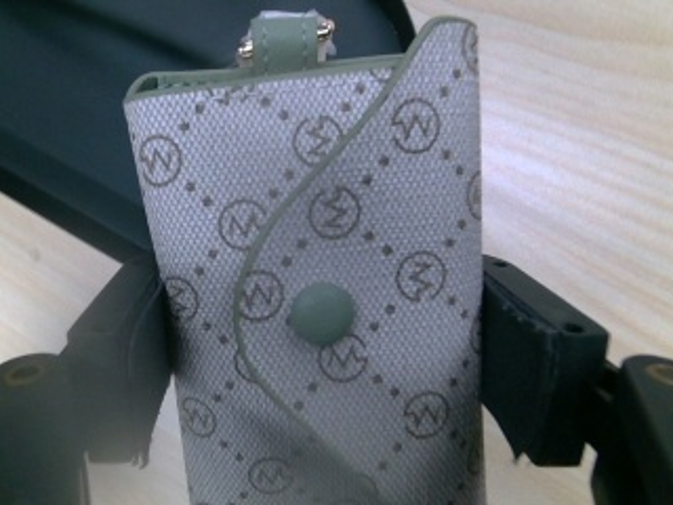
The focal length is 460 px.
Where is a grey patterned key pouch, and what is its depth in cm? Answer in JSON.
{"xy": [308, 158], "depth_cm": 7.1}
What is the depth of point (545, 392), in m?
0.068
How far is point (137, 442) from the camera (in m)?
0.073
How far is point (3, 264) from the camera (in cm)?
23.9
